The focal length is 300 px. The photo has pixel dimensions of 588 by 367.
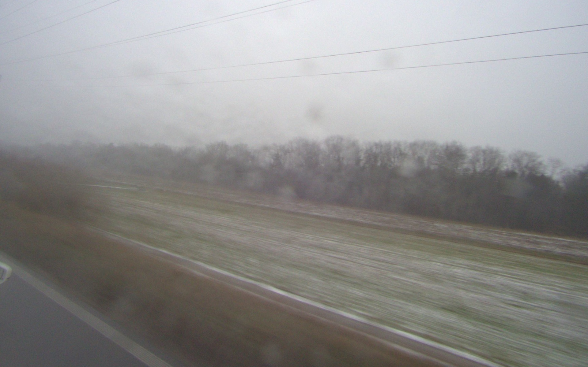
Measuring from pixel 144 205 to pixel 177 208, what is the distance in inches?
167

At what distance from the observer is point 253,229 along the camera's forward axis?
32579 mm

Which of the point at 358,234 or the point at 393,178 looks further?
the point at 358,234

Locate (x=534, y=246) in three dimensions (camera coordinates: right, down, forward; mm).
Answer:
(37042, 8089, 46758)

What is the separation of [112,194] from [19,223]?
628cm

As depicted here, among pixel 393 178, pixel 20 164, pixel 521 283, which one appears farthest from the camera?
pixel 521 283

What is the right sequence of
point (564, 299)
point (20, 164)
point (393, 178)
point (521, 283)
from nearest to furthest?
point (393, 178) → point (20, 164) → point (564, 299) → point (521, 283)

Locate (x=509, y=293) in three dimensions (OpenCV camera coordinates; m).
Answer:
(13.53, 6.23, 19.12)

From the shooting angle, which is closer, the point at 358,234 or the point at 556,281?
the point at 556,281

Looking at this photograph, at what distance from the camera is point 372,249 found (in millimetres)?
28828

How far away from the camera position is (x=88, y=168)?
41.6 feet

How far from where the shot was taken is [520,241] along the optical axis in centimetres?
5098

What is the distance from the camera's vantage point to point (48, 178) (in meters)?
12.3

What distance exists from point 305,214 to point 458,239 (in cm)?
2602

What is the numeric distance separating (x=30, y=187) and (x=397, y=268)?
2157cm

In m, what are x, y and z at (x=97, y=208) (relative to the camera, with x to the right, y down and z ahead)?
(-7.93, 0.64, 12.12)

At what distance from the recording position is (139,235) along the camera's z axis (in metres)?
22.4

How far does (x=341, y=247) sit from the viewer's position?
27.6 meters

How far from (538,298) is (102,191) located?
24.5m

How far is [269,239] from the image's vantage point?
89.9 ft

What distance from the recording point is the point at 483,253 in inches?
1363

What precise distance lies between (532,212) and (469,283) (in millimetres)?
74911
